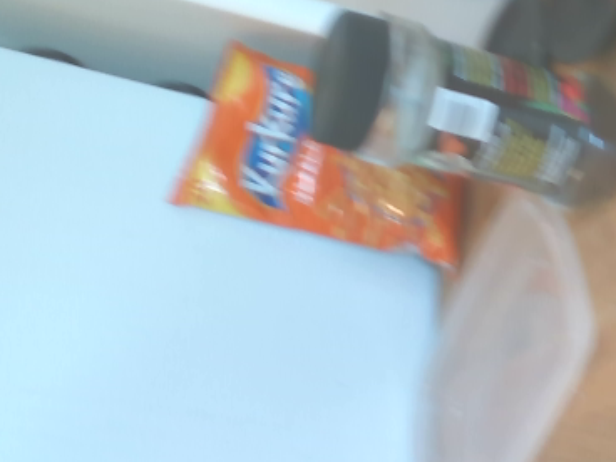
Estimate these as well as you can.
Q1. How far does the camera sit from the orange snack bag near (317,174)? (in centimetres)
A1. 71.2

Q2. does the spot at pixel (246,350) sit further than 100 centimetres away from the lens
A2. no

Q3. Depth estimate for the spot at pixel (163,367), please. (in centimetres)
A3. 65.1

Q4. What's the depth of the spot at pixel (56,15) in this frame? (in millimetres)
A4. 781

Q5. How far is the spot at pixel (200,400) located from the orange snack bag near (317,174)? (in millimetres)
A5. 175

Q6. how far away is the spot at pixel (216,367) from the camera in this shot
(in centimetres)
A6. 66.0

